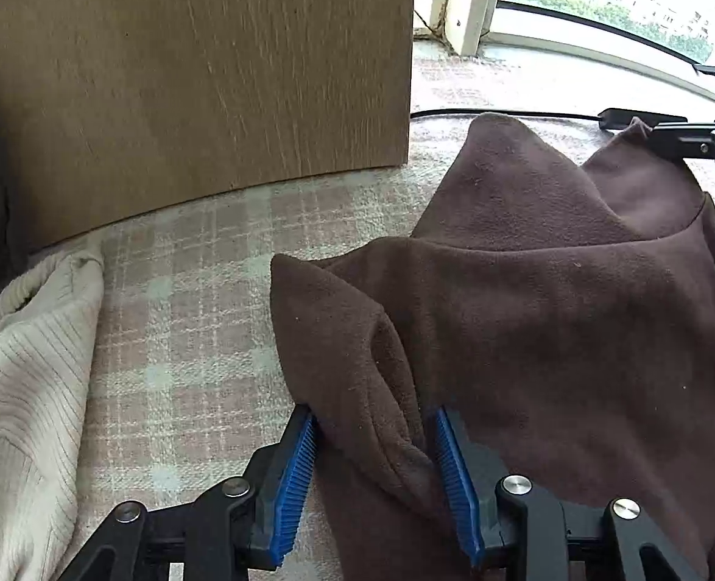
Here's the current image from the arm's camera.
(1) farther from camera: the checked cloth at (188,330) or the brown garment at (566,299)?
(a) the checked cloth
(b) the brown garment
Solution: a
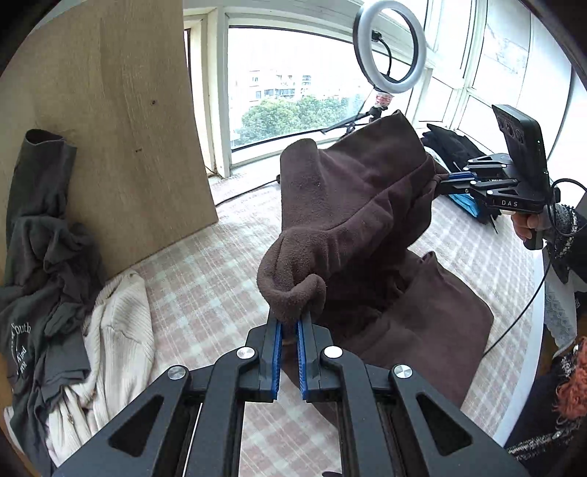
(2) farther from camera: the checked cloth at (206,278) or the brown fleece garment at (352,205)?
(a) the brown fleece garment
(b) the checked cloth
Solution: b
